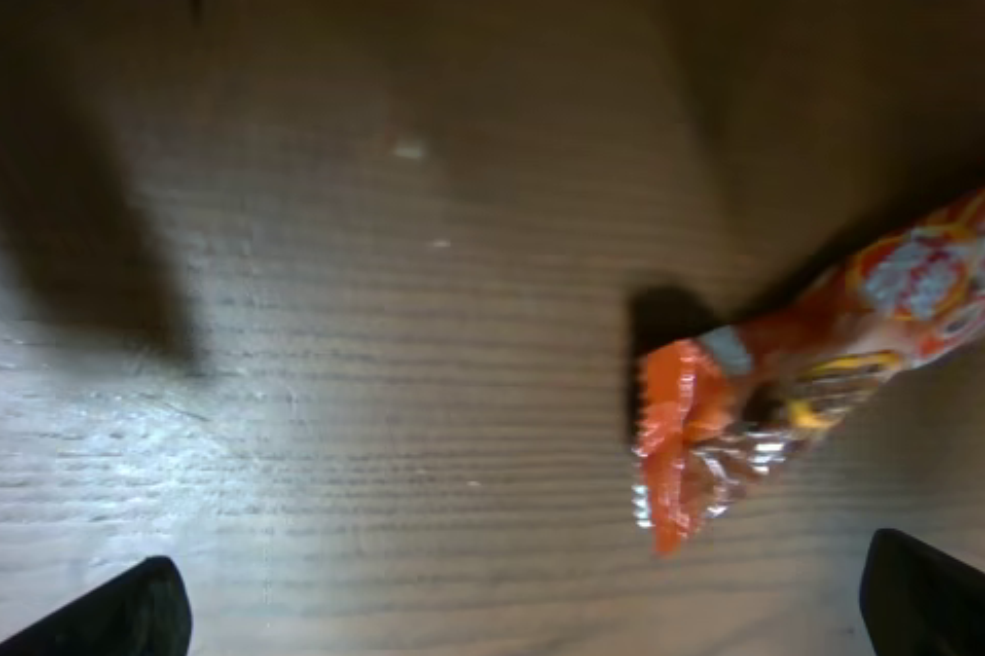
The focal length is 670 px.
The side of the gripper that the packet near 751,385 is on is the right.
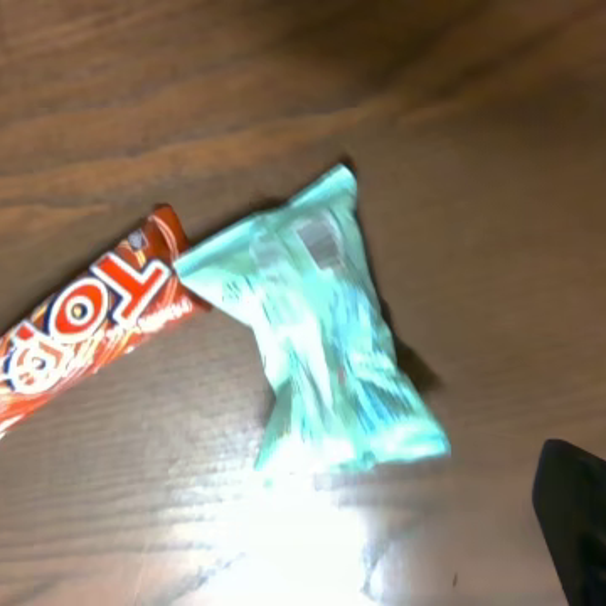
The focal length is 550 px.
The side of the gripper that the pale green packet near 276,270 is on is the right.
